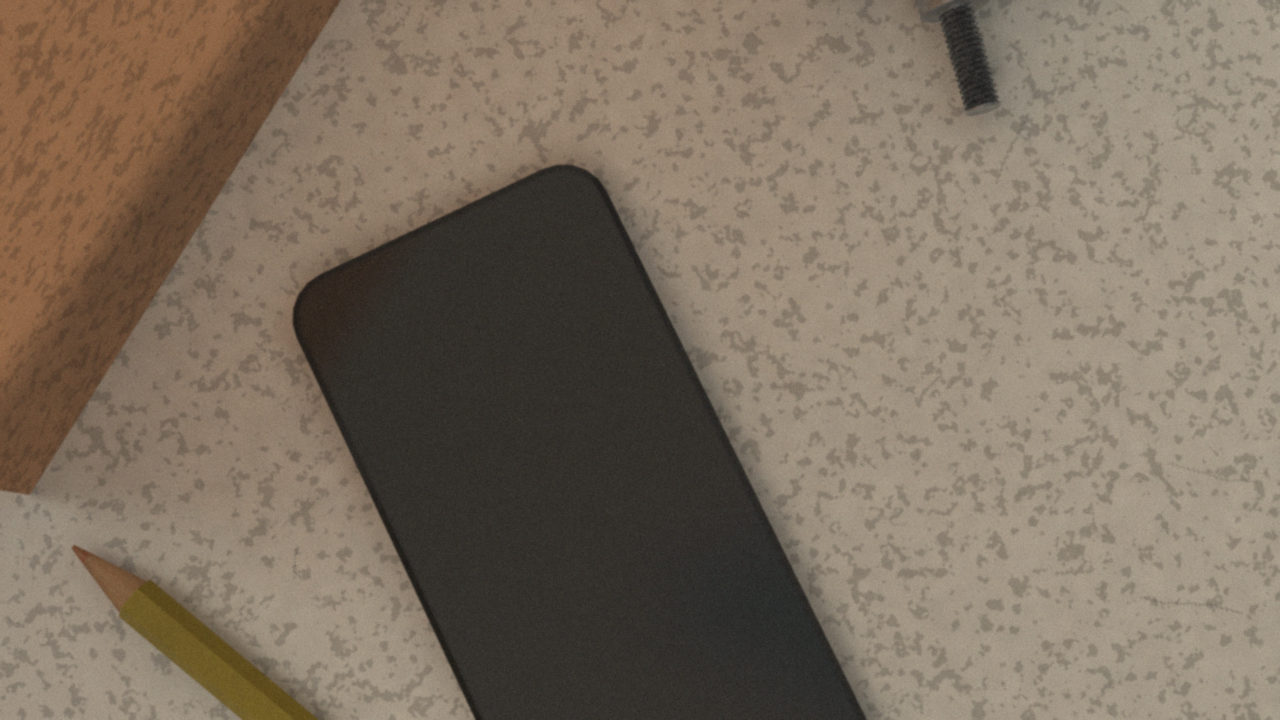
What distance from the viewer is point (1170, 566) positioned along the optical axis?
40.2 centimetres

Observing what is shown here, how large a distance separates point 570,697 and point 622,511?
0.04 metres

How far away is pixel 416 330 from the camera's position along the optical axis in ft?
1.31

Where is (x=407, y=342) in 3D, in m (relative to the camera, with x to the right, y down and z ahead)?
(-0.049, -0.004, 0.399)

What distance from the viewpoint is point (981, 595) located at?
40.1 cm

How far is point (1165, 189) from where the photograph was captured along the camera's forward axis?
41.2 centimetres

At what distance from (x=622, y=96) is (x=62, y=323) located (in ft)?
0.42

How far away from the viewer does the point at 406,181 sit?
411 mm

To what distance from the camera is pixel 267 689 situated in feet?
1.28

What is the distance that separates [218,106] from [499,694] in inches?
5.19

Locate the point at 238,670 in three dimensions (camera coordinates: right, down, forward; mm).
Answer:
(-82, 64, 390)

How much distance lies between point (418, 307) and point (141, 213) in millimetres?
60

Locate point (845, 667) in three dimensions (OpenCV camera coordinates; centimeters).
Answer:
(4.3, 6.5, 39.9)

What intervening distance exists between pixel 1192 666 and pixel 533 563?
14.0cm

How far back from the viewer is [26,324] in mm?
348

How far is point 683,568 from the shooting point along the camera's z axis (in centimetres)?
39.3

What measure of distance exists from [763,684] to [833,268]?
3.54 inches

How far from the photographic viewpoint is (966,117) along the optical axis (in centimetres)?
41.4
